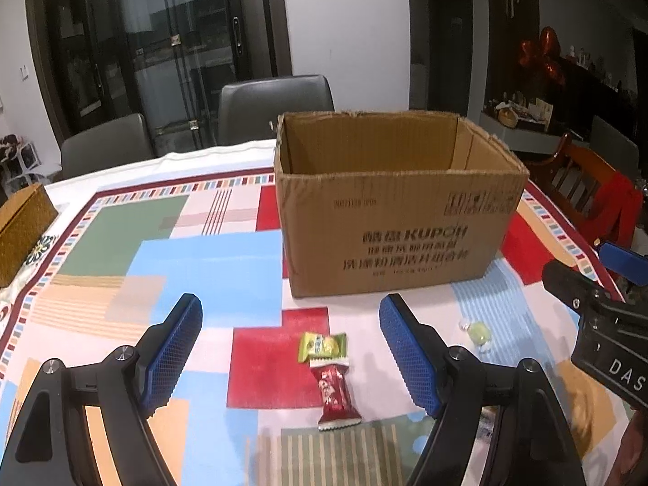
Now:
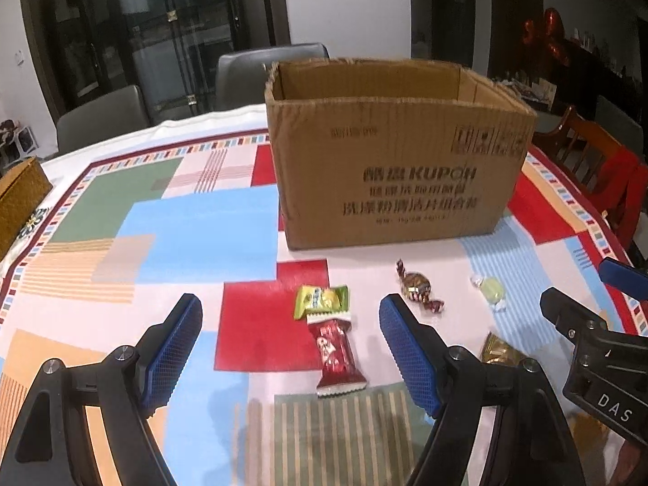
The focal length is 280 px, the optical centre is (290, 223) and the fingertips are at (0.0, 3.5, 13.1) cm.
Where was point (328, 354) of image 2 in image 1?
[328, 395]
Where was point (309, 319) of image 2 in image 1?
[311, 363]
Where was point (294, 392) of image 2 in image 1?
[298, 426]
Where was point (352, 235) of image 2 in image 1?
[351, 286]
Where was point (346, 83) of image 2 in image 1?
[348, 135]
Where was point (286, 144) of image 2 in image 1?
[293, 212]
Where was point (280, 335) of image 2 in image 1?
[286, 377]
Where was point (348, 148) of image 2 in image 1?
[350, 216]
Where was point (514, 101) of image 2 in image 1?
[507, 154]
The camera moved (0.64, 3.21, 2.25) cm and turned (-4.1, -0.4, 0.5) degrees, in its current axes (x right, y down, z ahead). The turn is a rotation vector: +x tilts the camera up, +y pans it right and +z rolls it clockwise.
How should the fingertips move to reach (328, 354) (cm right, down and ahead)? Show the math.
Same point in image 1: (328, 395)
Lens distortion: too large to triangulate
Estimated depth ≈ 17.8 cm
Right of the camera ≈ 2.6 cm
Down from the camera ≈ 9.1 cm
Offset = (right, down, depth) − fingertips = (2.6, 9.1, 17.8) − (0.0, 3.5, 13.1) = (2.6, 5.6, 4.7) cm
Would closing now pinch that exact spot? no
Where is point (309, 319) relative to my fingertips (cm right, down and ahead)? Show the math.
Same point in image 1: (311, 363)
Lens distortion: too large to triangulate
Estimated depth ≈ 21.1 cm
Right of the camera ≈ 1.4 cm
Down from the camera ≈ 7.6 cm
Offset = (right, down, depth) − fingertips = (1.4, 7.6, 21.1) − (0.0, 3.5, 13.1) = (1.4, 4.1, 8.0) cm
Would closing now pinch that exact spot? no
